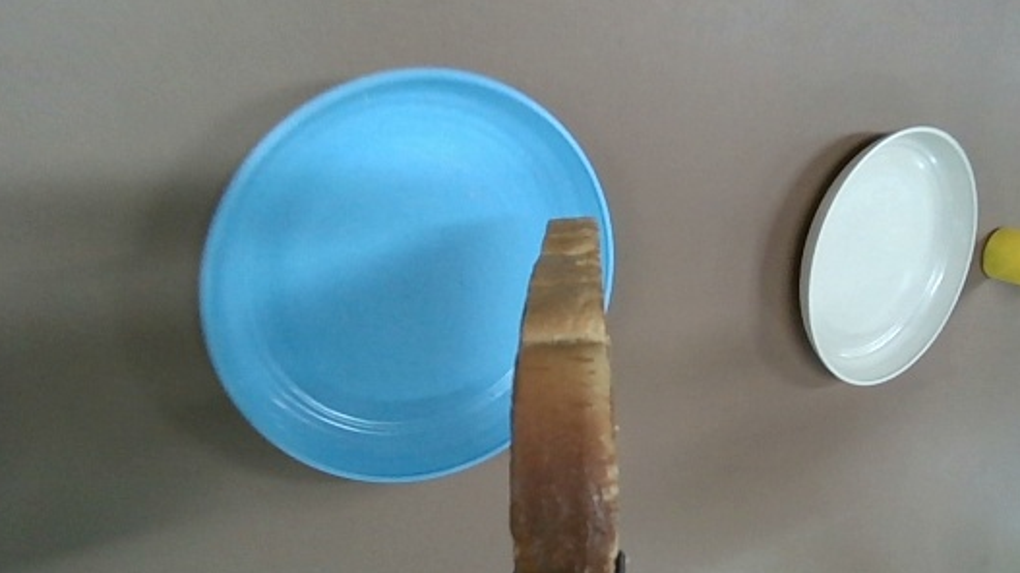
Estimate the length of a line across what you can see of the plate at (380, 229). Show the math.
Physical span: about 19.6 cm
Opposite edges: (278, 446), (519, 93)
Span in pixels = sqrt((519 - 278)^2 + (446 - 93)^2) = 427 px
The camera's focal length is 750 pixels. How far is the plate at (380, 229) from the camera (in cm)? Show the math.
Distance = focal length * physical span / span in pixels = 750 * 19.6 / 427 = 34.4 cm
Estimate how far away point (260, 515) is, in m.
0.358
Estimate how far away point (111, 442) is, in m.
0.312
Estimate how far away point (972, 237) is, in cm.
60.9
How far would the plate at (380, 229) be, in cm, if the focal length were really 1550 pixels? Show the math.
Distance = focal length * physical span / span in pixels = 1550 * 19.6 / 427 = 71.1 cm
